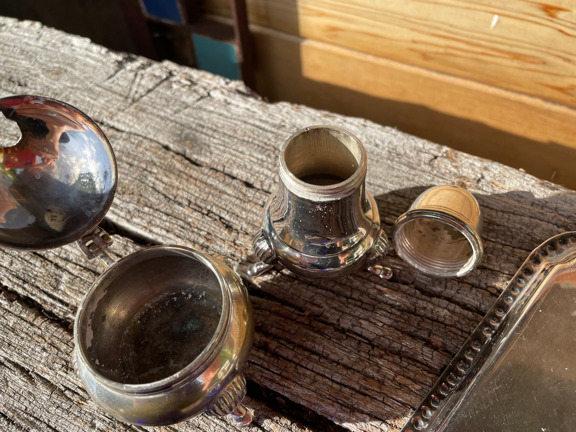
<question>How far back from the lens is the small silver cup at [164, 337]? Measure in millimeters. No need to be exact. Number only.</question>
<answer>169</answer>
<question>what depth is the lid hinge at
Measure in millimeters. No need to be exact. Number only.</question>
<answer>171</answer>
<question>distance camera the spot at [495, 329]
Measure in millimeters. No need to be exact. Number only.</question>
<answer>171</answer>
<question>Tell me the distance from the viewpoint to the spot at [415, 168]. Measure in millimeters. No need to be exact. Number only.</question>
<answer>208</answer>
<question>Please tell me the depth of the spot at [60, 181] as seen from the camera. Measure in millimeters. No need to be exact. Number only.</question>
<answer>167</answer>
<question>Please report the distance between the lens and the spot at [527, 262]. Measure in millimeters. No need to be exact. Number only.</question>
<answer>181</answer>
